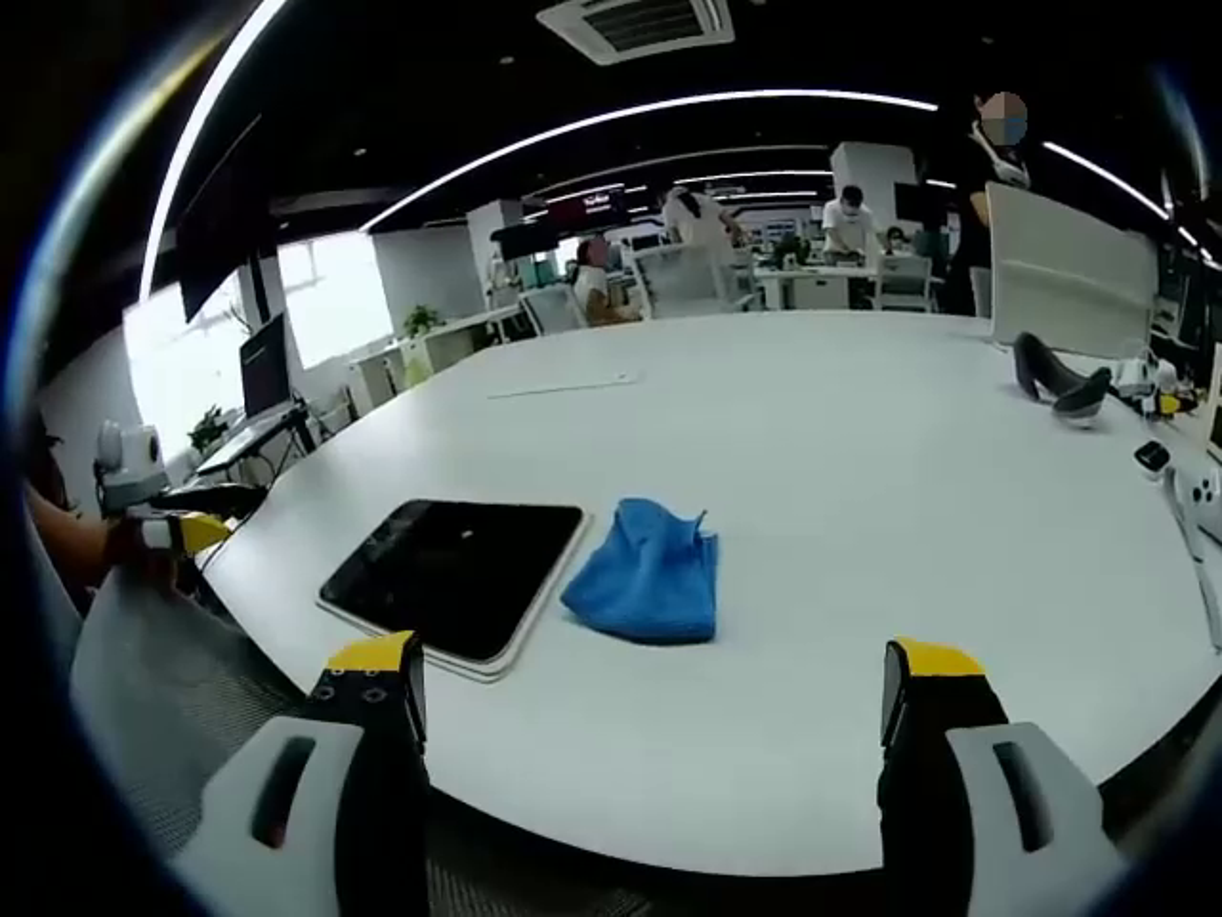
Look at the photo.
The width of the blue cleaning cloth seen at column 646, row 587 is 8.2 cm.
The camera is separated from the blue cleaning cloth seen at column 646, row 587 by 22.2 cm.
